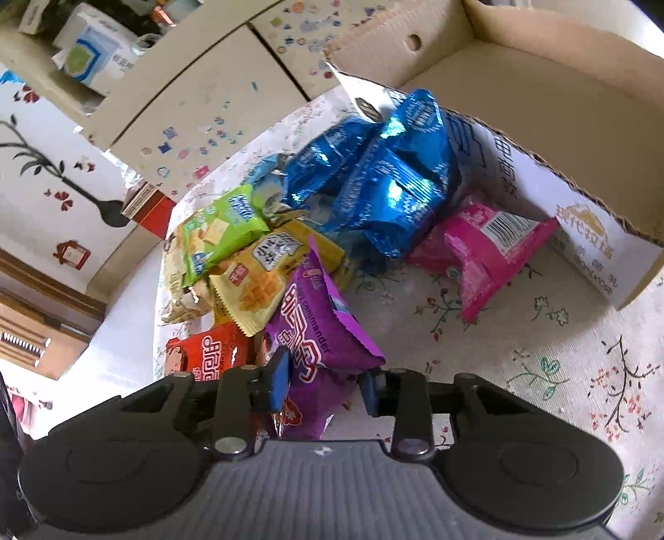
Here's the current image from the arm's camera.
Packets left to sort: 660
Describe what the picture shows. A black two-fingered gripper reaches toward a pile of colourful snack packets on a floral tablecloth, with a cardboard box beside them.
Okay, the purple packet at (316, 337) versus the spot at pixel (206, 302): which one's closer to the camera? The purple packet at (316, 337).
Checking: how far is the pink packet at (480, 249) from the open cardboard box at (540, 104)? 171 mm.
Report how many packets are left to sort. 660 packets
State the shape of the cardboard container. It is rectangular.
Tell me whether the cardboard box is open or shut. The box is open.
